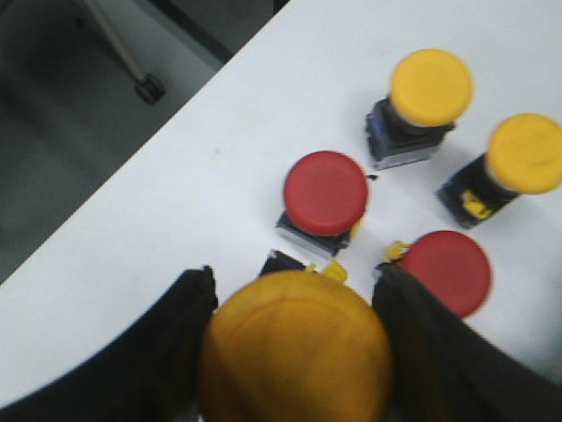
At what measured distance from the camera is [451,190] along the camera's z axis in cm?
28.2

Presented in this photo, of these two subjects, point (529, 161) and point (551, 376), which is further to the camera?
point (551, 376)

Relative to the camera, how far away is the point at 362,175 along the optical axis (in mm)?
228

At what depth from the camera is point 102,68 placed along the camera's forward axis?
1.13 m

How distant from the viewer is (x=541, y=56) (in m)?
0.32

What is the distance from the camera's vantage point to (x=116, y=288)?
0.29 metres

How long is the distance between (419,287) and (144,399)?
0.201 ft

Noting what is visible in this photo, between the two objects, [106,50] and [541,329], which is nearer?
[541,329]

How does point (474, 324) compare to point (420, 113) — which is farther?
point (474, 324)

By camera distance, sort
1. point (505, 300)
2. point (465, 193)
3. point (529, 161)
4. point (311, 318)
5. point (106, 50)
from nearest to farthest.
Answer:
point (311, 318) < point (529, 161) < point (465, 193) < point (505, 300) < point (106, 50)

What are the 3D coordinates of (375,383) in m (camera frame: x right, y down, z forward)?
(0.018, 0.033, 0.102)

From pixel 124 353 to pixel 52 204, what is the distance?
3.533 ft

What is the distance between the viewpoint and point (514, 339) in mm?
284

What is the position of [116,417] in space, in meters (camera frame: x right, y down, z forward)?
(-0.020, 0.025, 0.067)

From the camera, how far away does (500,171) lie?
9.03 inches

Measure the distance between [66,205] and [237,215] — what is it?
2.855ft

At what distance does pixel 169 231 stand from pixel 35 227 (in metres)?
0.87

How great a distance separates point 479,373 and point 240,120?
9.95 inches

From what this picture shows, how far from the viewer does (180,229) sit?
29.8cm

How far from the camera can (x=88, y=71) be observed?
112.9 centimetres

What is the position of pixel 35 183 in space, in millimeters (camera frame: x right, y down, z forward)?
(-495, -57, 1079)

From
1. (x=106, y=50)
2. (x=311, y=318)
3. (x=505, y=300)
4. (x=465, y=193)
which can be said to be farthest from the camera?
(x=106, y=50)

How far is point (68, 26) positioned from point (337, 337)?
1235 mm
